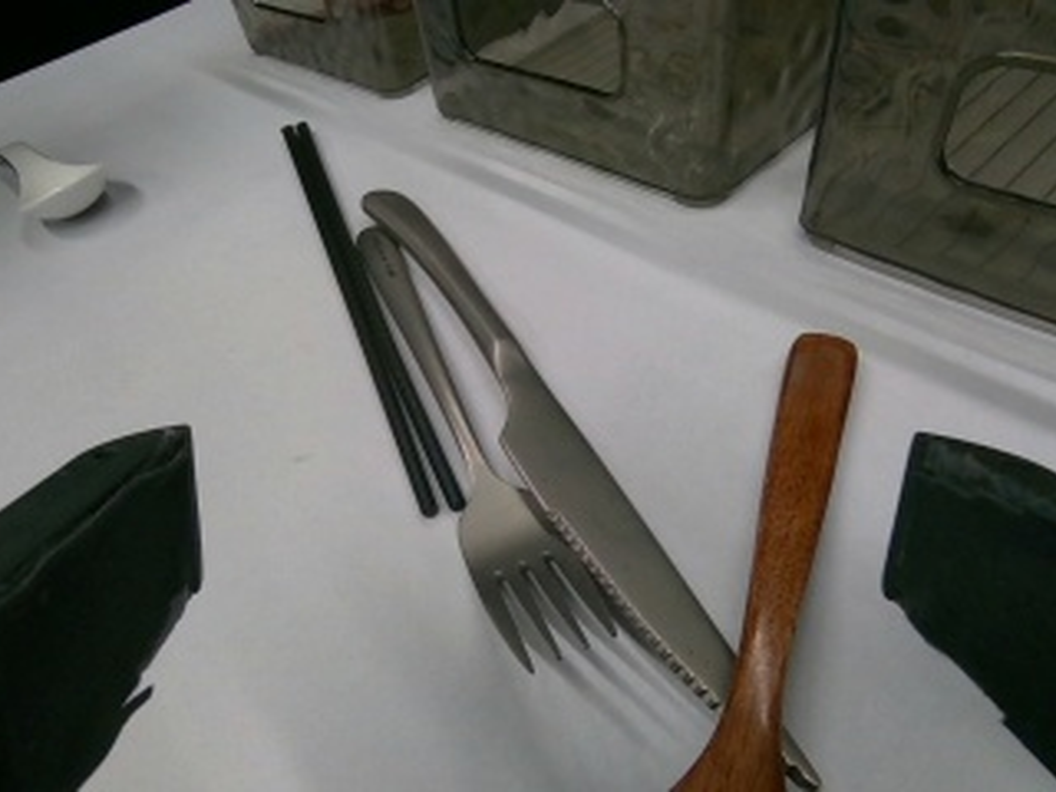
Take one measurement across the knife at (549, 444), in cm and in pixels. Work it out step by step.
Actual size: about 1.9 cm
Endpoints: (517, 467), (576, 426)
Apparent size = sqrt((576 - 517)^2 + (467 - 426)^2) = 72 px
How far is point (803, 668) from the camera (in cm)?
13.8
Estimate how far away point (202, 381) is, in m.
0.24
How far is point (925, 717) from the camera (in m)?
0.13
